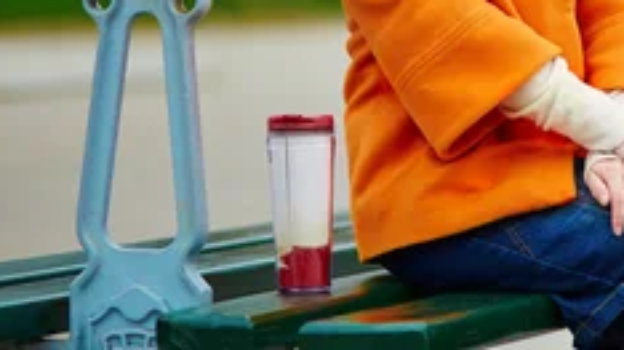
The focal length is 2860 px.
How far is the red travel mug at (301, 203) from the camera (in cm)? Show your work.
Edge pixels: (301, 113), (301, 294)
Real span ~ 26.4 cm
Span in the image = 294 - 113 = 181 px
Distance = focal length * real span / span in the image = 2860 * 26.4 / 181 = 417.1 cm
